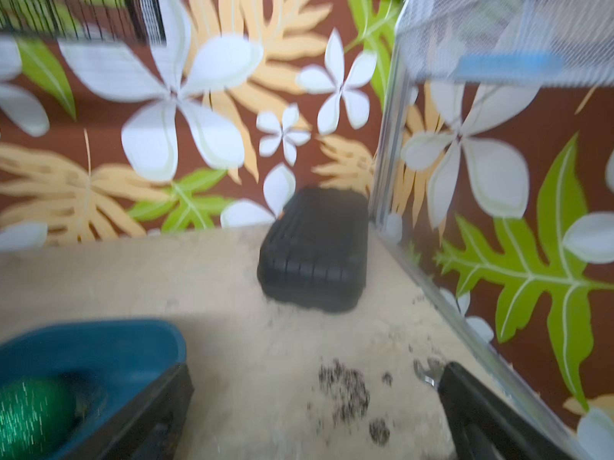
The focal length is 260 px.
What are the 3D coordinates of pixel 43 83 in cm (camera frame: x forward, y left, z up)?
(36.3, 36.0, 18.7)

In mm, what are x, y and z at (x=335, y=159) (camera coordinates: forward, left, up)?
(517, -57, 133)

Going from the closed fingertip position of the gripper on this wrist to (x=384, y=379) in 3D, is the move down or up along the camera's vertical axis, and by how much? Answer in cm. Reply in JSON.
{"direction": "down", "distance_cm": 9.3}

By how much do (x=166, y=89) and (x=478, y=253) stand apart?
51.1cm

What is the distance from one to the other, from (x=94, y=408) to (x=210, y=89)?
1.309ft

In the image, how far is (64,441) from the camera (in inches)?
8.48

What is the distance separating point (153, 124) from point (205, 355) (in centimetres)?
33.9

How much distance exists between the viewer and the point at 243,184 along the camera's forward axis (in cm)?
49.5

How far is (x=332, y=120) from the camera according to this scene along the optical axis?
1.577 feet

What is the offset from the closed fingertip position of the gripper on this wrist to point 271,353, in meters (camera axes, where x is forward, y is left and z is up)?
(0.191, 0.043, -0.077)

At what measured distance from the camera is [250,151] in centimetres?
47.1

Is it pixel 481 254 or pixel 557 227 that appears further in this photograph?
pixel 481 254

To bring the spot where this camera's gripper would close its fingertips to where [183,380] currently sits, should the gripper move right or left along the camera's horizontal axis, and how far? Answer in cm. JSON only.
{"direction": "left", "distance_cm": 4.7}

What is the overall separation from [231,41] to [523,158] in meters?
0.41

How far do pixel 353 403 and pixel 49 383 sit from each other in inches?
10.07

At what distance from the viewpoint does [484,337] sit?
360mm

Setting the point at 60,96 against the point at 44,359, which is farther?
the point at 60,96

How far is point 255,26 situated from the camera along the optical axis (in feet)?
1.27

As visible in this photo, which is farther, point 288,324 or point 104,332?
point 288,324

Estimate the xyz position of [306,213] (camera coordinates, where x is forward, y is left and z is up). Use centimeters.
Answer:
(40.5, 0.1, 2.4)

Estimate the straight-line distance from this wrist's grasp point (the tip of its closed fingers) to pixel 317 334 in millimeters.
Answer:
223

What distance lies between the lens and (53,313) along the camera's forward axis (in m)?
0.33

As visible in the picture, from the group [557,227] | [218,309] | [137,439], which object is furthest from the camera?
[218,309]

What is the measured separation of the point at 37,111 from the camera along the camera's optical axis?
375 millimetres

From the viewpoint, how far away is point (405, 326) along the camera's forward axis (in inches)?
12.50

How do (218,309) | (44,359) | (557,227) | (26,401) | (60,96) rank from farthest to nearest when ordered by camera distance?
(60,96)
(218,309)
(557,227)
(44,359)
(26,401)

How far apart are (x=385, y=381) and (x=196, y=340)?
21.1 centimetres
